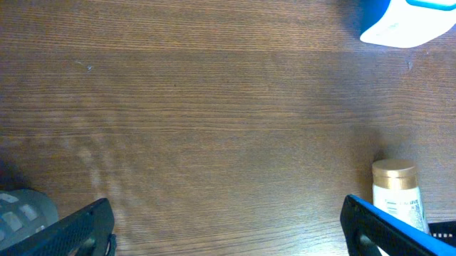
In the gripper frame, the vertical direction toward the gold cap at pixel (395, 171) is down.
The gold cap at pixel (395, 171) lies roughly 30 centimetres from the fingertips.
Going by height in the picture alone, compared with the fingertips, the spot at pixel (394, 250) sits lower.
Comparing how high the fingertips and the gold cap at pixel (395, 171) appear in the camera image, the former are lower.
